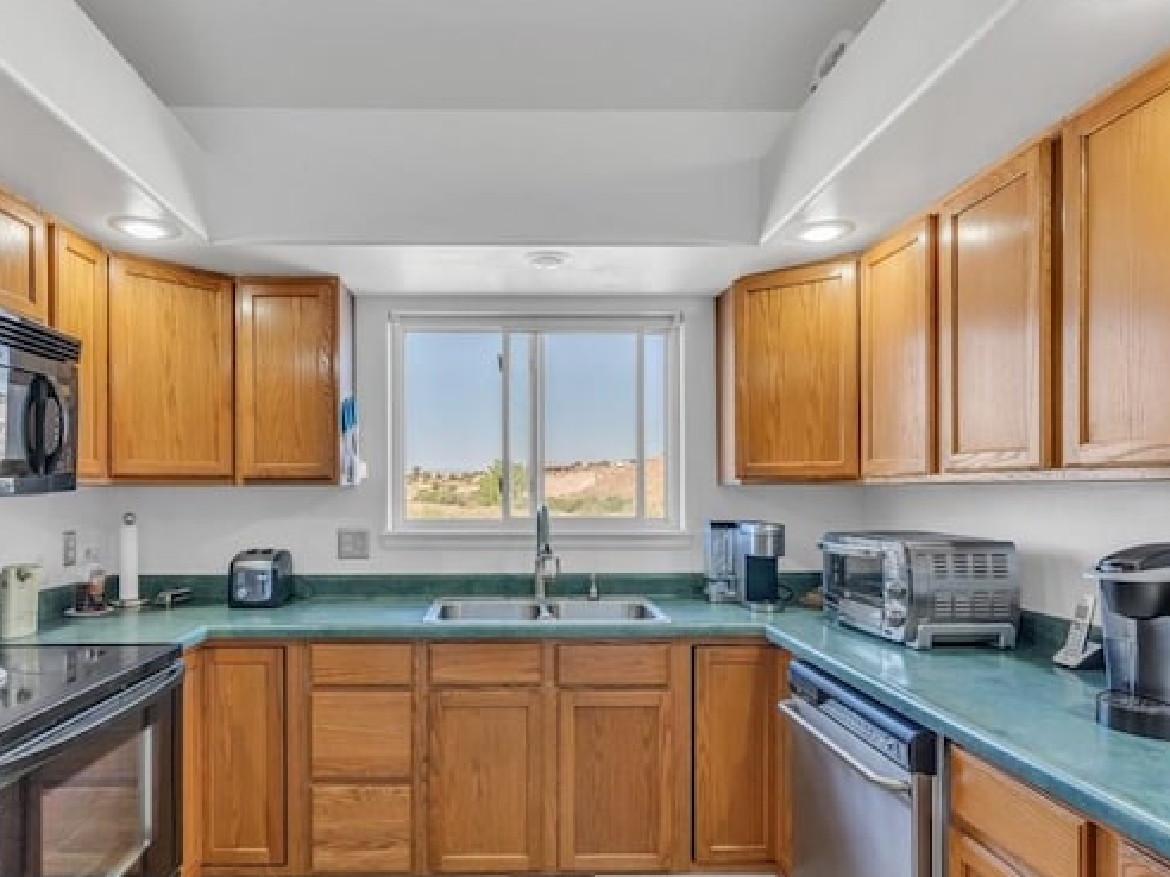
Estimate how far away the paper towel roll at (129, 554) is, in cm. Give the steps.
Opposite edges: (126, 512), (129, 607)
True size ≈ 35.6 cm
Apparent size = √((129 - 126)² + (607 - 512)²) = 95 px
Focal length ≈ 740 px
Depth = focal length · true size / apparent size = 740 · 35.6 / 95 = 277.3 cm
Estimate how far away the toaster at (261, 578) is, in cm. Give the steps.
Opposite edges: (227, 580), (295, 580)
True size ≈ 24.7 cm
Apparent size = 295 - 227 = 68 px
Depth = focal length · true size / apparent size = 740 · 24.7 / 68 = 268.8 cm
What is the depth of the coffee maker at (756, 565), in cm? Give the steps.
Opposite edges: (762, 520), (755, 608)
True size ≈ 31.9 cm
Apparent size = √((762 - 755)² + (608 - 520)²) = 88 px
Depth = focal length · true size / apparent size = 740 · 31.9 / 88 = 268.2 cm
